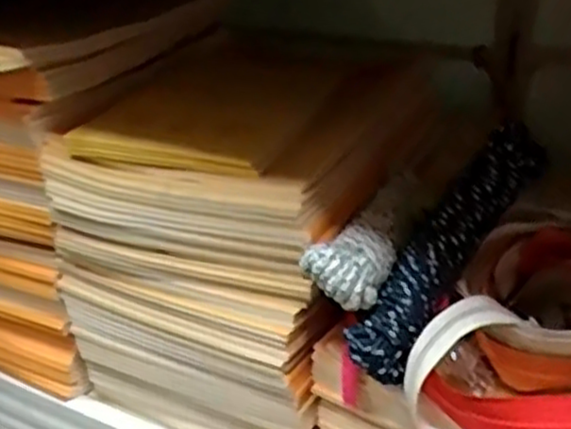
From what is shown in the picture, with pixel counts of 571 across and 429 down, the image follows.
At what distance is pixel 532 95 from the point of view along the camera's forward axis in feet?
2.604

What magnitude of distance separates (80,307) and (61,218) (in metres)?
0.071

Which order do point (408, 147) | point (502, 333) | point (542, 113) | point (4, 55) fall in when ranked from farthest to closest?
point (542, 113) → point (408, 147) → point (4, 55) → point (502, 333)

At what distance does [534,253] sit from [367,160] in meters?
0.122

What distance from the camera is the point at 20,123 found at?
0.466 meters

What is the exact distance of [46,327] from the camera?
54.1cm

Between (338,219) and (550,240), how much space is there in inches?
4.59

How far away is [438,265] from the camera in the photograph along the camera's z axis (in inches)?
15.67

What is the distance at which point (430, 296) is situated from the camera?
1.294 ft

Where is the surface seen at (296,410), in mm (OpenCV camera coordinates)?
(7, 118, 448)

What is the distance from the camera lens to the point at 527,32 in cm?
75.7

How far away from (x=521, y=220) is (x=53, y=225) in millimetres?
297

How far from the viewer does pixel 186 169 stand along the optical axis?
1.410ft

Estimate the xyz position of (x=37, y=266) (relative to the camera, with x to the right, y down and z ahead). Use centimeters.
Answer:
(-17.8, 3.8, 52.7)

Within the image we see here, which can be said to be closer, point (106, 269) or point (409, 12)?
point (106, 269)

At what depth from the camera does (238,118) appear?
48.1cm

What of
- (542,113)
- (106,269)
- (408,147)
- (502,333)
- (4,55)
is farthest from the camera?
(542,113)

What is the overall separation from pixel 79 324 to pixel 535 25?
530 millimetres

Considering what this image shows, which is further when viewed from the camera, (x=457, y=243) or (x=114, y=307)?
(x=114, y=307)

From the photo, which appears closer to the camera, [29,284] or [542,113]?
[29,284]

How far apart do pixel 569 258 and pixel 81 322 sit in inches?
12.82

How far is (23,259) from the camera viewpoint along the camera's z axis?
534mm

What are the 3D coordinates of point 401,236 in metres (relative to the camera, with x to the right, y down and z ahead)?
(0.065, 0.012, 0.417)
